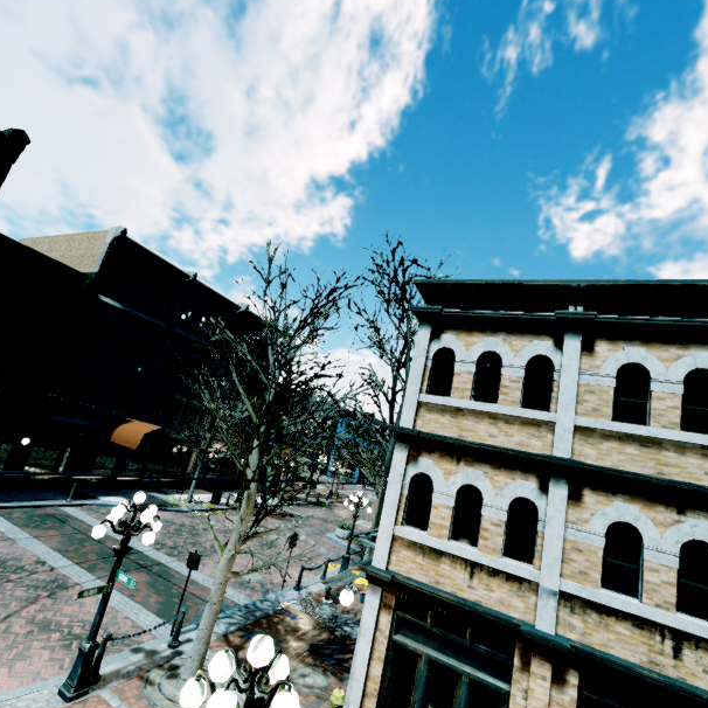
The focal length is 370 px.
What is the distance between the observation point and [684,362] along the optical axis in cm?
649

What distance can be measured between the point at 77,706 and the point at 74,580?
5794 millimetres

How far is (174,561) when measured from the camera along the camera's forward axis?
47.5 ft

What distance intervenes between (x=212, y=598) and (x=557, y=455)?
790cm

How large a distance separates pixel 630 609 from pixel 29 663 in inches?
453

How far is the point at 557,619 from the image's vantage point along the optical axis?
20.1ft

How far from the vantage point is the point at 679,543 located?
5771 mm

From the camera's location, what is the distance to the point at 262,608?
12016 millimetres

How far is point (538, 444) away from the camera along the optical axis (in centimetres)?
706

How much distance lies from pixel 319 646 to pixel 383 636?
473cm

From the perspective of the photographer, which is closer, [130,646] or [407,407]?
[407,407]

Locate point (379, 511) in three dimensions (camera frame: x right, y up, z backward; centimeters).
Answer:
(119, -731, -1717)

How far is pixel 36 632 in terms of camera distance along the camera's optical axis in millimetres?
8741

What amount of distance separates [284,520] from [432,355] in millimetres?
21120

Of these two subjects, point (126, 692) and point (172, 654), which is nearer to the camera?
point (126, 692)

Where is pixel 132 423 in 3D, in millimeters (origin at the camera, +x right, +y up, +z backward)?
(-12469, -3979, -21268)

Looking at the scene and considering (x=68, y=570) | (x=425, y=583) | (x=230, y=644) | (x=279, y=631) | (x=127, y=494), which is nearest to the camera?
(x=425, y=583)

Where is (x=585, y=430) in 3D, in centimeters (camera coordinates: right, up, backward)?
(429, -143, -681)

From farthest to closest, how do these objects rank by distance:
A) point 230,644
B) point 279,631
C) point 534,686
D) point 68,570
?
point 68,570 → point 279,631 → point 230,644 → point 534,686

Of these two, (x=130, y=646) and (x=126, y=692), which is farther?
(x=130, y=646)

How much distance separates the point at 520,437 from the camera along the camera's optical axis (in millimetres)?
7230

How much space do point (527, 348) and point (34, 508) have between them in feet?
69.5

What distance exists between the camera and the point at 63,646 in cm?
847
